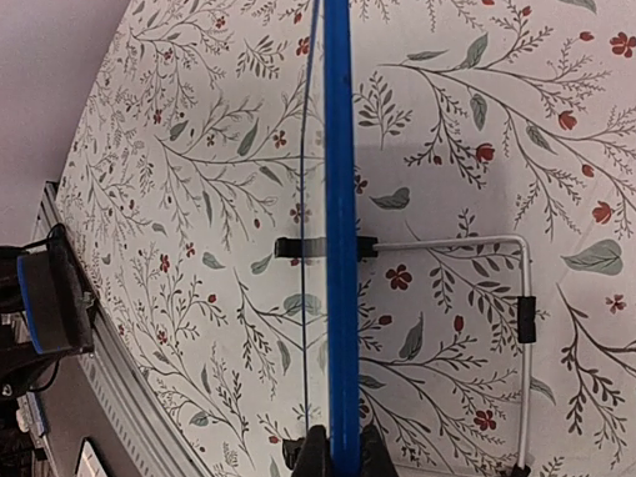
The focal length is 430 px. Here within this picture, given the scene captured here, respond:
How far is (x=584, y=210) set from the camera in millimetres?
199

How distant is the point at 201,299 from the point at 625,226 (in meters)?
0.34

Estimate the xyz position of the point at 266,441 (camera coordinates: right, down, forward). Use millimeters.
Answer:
(-44, 168, 326)

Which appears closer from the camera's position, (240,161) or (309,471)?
(309,471)

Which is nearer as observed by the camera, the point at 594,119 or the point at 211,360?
the point at 594,119

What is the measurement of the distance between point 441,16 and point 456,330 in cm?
20.4

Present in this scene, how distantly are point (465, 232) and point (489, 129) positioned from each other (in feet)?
0.21

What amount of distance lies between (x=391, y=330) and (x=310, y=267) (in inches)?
2.99

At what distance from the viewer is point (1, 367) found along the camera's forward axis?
0.444 feet

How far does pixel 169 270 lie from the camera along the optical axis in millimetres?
409

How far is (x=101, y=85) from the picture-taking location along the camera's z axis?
54.9 centimetres

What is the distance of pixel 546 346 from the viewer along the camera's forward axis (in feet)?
0.68

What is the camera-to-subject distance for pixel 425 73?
25.8cm

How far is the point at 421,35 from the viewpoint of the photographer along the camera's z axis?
0.26m

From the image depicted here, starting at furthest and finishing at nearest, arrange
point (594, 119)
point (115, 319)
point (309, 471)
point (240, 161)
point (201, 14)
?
point (115, 319) > point (201, 14) > point (240, 161) > point (594, 119) > point (309, 471)

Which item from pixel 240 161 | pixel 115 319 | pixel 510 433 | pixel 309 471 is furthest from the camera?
pixel 115 319

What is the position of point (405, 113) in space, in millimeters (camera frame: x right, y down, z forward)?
(57, -82, 266)

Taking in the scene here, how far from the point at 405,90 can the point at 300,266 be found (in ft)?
0.47

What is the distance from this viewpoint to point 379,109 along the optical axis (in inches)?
10.92

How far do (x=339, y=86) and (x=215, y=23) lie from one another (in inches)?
15.11

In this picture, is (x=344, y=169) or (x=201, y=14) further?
(x=201, y=14)

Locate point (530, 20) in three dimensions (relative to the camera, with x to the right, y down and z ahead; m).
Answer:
(0.130, -0.134, 0.215)

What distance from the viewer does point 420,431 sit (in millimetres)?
249
